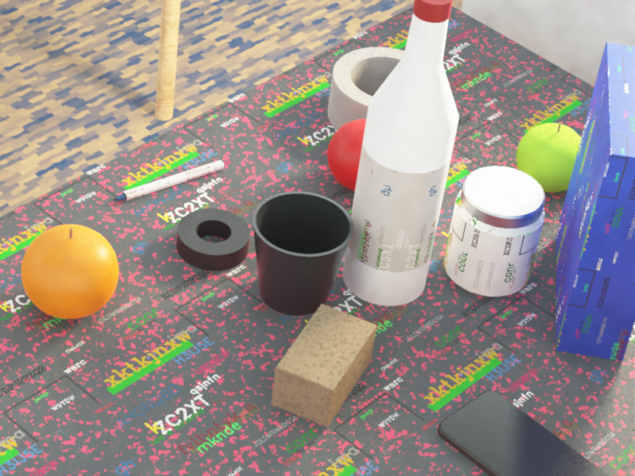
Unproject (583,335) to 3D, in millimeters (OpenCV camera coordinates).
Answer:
(231, 84, 1488)

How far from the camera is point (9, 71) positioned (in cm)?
278.3

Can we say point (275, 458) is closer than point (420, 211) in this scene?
Yes

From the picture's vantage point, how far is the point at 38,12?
9.592ft

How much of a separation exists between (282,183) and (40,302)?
308mm

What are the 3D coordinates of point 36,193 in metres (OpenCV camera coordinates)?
(-0.419, -0.066, 2.551)

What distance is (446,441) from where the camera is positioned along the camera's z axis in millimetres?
1402

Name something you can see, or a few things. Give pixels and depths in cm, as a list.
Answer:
- bottle [403,168]: 142.6 cm

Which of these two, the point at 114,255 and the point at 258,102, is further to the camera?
the point at 258,102

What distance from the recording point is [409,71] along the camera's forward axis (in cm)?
139.4

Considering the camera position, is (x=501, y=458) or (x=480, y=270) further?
(x=480, y=270)

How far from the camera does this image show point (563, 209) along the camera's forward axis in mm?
1603

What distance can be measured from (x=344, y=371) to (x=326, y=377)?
0.65 inches

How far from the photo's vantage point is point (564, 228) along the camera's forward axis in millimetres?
1574

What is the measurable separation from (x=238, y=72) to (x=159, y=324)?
1.42 m

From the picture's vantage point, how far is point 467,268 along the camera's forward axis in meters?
1.53

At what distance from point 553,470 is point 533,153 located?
0.38 metres

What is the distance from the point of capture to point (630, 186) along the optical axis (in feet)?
4.54
